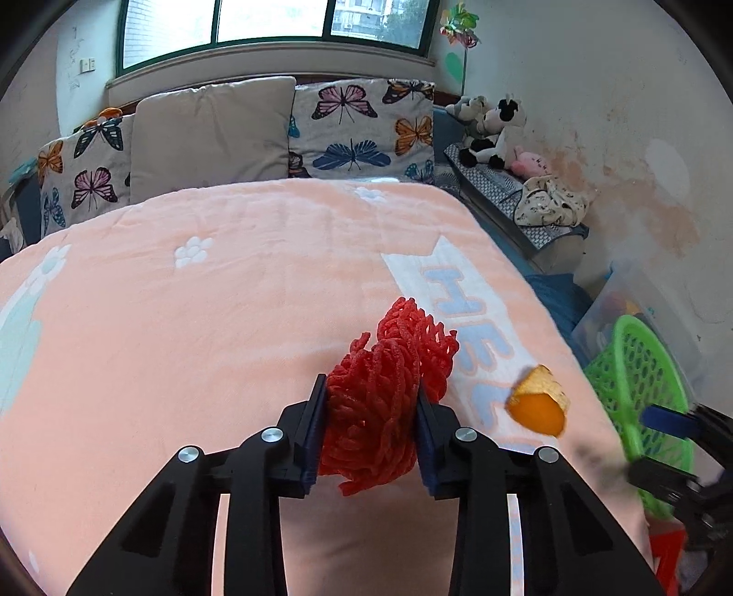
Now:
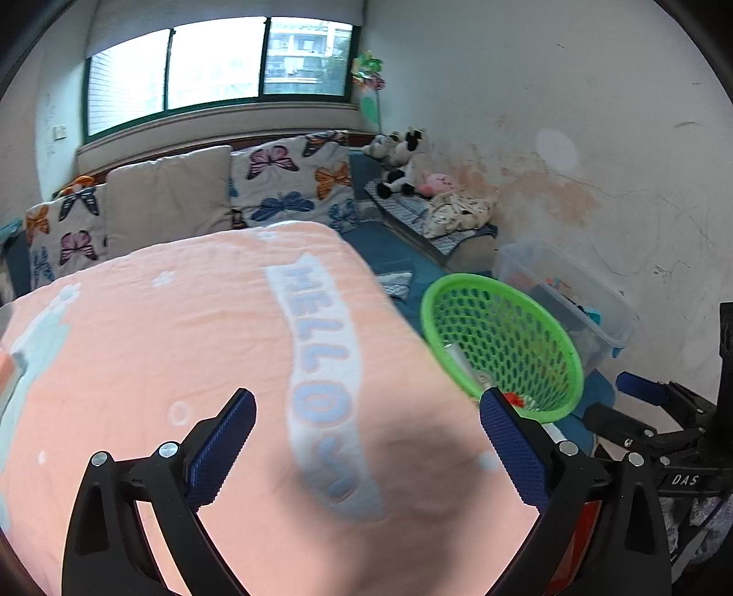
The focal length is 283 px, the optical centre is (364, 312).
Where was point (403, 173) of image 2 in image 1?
[493, 144]
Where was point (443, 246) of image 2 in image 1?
[536, 238]
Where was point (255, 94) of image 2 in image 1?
[319, 34]
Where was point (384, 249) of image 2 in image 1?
hidden
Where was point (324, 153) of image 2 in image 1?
[407, 103]
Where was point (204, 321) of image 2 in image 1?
[284, 373]
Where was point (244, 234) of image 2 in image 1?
[334, 187]
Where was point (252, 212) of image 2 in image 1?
[315, 158]
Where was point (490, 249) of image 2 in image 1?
[579, 251]
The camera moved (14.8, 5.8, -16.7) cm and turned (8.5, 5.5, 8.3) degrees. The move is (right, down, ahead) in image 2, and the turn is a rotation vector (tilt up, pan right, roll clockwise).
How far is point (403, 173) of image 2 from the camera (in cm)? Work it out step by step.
In image 1: (493, 144)
Lens distortion: too large to triangulate
Depth by eye ≈ 121.1 cm
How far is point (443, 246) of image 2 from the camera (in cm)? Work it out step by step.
In image 1: (536, 238)
Lens distortion: too large to triangulate
Depth by eye ≈ 101.0 cm
